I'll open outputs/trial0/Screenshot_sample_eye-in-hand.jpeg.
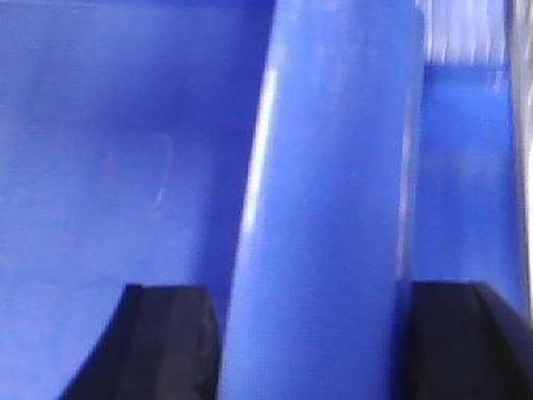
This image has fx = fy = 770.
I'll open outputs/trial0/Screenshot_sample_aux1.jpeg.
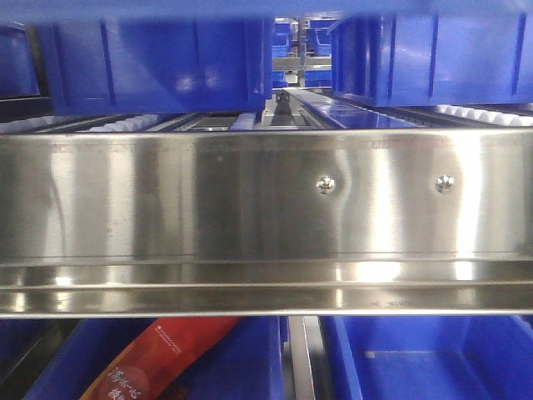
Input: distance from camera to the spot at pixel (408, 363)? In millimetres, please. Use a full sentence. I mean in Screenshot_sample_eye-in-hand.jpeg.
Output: The z-distance from the camera to the spot at pixel (408, 363) is 103 millimetres.
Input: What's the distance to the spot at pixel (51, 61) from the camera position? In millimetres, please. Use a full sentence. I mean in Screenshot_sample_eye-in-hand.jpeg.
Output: Looking through the camera, the spot at pixel (51, 61) is about 315 millimetres away.
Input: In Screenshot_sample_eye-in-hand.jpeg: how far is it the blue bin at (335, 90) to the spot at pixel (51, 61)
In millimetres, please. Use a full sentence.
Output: Measured in 3D, the distance from the blue bin at (335, 90) to the spot at pixel (51, 61) is 228 millimetres.
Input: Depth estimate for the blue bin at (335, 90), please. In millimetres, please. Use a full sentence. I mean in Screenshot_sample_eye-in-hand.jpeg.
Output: The camera sees the blue bin at (335, 90) at a depth of 113 millimetres.
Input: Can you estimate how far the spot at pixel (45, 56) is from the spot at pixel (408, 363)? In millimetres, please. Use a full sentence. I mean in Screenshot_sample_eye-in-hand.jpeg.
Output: The spot at pixel (408, 363) and the spot at pixel (45, 56) are 253 millimetres apart.
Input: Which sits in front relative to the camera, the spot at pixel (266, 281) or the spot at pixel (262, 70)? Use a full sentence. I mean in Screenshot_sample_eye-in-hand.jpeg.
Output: Of the spot at pixel (266, 281) and the spot at pixel (262, 70), nearest the camera position is the spot at pixel (266, 281).
